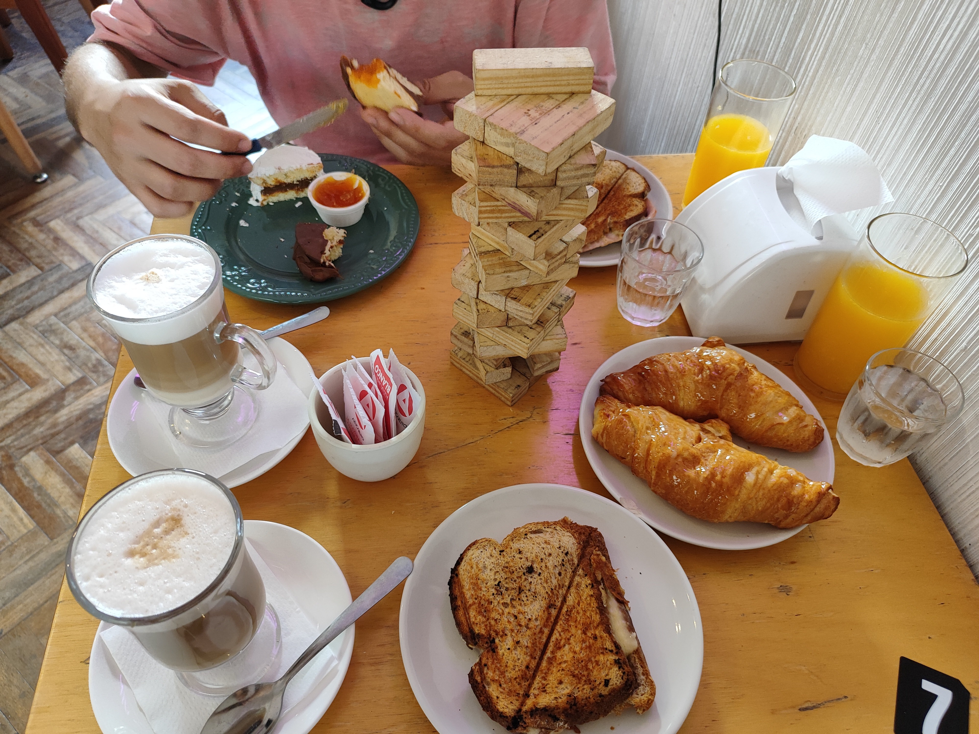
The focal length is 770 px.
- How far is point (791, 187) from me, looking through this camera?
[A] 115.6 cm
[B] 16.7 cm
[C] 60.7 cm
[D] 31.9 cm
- C
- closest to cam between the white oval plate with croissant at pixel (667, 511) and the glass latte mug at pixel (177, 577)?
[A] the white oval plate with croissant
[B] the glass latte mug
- B
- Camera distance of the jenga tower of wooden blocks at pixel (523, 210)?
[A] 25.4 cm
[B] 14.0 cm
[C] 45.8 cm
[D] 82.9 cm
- C
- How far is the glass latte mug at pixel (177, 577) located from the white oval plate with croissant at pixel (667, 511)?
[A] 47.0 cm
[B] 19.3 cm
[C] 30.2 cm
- C
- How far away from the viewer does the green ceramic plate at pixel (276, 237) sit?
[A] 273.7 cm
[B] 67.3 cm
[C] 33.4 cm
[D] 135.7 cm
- B
